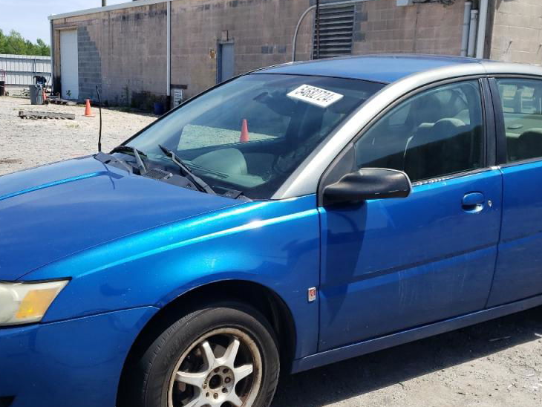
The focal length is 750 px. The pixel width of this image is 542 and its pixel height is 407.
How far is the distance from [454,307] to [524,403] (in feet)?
1.95

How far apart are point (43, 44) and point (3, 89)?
43.0m

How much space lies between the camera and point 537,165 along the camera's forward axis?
162 inches

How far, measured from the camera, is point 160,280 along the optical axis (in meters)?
2.79

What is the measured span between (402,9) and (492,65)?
38.4 feet

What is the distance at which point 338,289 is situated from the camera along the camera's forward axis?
10.8 ft

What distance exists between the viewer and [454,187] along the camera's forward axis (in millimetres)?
3707

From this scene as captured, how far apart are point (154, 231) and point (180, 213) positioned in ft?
0.57

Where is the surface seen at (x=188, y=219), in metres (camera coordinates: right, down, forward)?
(-0.33, 0.07, 2.98)

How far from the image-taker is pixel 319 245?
10.5 ft

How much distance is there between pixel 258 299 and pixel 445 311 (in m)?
1.12

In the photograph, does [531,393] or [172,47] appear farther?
[172,47]

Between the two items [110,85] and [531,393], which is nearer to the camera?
[531,393]

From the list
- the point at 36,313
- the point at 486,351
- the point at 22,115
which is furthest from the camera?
the point at 22,115

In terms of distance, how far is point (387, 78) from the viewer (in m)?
3.76

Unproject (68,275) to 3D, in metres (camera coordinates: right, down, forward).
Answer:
(-0.73, 0.26, 2.68)

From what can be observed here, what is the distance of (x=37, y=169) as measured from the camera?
13.3ft

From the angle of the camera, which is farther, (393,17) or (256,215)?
(393,17)

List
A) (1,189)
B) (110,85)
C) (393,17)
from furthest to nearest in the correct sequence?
1. (110,85)
2. (393,17)
3. (1,189)

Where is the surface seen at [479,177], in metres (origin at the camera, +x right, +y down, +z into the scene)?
(1.06, -0.13, 3.83)

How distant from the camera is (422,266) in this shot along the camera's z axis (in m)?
3.58

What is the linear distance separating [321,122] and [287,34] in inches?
643

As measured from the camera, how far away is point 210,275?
9.50 feet
